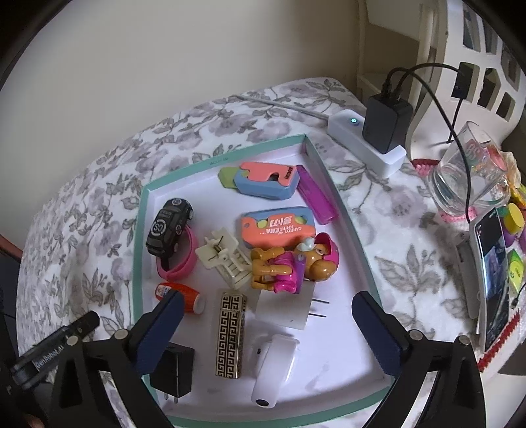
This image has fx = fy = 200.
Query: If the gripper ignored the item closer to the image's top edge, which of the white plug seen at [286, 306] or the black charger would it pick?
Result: the white plug
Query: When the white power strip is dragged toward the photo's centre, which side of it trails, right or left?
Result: right
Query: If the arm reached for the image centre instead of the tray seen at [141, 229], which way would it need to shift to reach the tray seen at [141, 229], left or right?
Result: left
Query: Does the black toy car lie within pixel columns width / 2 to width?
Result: no
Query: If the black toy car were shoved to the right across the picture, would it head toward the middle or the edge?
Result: the middle
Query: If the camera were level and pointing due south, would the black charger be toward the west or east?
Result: west
